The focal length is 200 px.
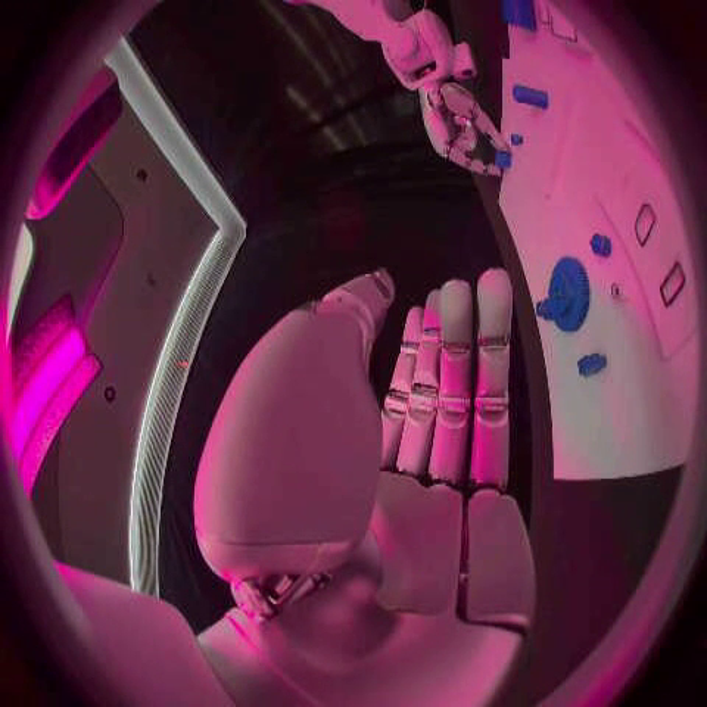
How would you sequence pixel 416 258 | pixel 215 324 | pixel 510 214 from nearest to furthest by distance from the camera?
pixel 510 214
pixel 416 258
pixel 215 324

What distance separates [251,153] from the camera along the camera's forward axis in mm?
1035

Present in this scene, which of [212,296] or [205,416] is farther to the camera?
[212,296]

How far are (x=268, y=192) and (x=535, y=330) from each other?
5.608 ft

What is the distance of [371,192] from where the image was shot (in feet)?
3.285

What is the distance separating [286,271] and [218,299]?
1.934 feet

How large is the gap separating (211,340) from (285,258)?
594 millimetres

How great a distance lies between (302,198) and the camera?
1.253m

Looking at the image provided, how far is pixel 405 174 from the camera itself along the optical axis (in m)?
0.946

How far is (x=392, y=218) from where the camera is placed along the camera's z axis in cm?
86.9

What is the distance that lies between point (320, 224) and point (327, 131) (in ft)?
1.690

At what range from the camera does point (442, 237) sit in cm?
73.4

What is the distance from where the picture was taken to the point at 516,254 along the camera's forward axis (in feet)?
0.855

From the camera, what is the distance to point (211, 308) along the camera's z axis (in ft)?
3.681

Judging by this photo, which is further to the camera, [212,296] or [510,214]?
[212,296]

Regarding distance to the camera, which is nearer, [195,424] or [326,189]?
[195,424]

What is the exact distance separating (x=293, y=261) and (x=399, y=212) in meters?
0.582

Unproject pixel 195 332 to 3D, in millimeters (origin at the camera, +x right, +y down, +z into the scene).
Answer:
(-1011, -107, 1006)

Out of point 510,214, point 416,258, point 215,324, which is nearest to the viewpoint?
point 510,214

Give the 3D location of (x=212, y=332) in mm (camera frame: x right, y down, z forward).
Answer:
(-882, -105, 1035)

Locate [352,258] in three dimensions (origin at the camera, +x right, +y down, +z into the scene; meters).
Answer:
(-0.020, -0.340, 0.856)

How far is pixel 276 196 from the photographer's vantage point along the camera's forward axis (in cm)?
128.8

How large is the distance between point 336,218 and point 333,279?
379mm
